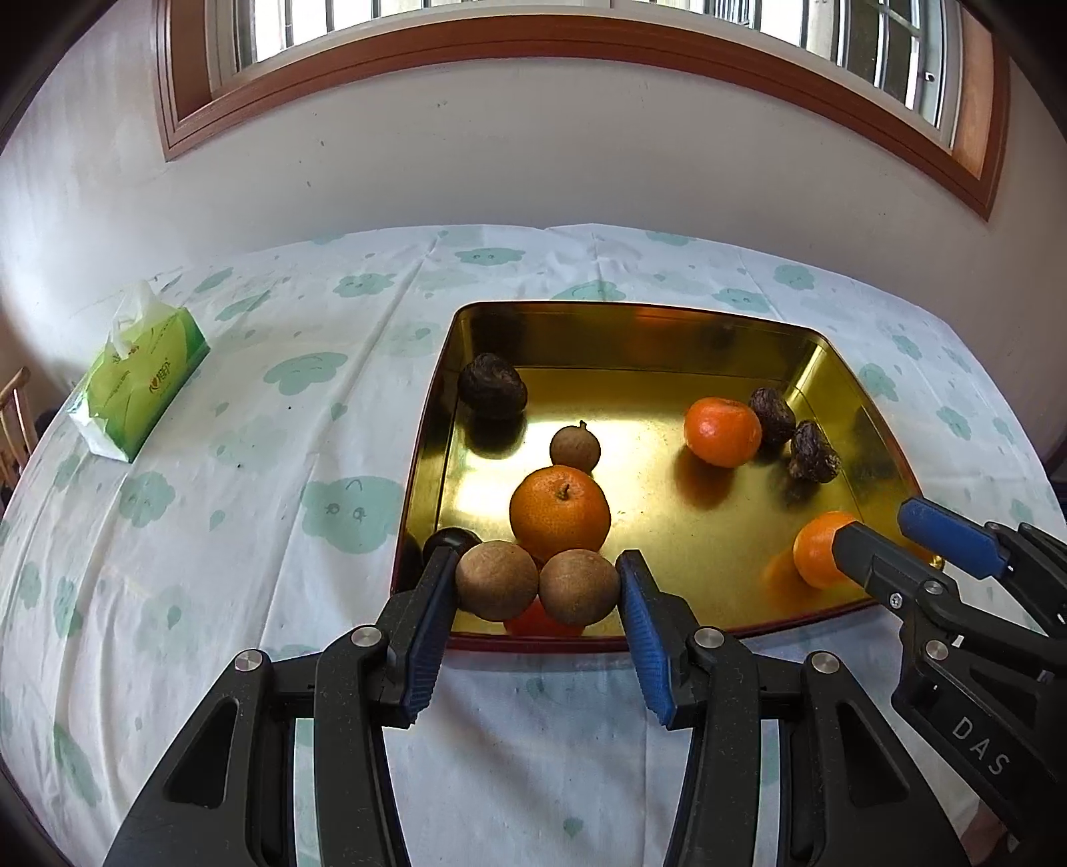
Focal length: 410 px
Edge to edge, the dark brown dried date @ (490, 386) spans 38 millimeters.
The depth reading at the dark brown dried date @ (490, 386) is 209 millimeters.
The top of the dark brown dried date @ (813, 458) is 29 millimeters above the table.
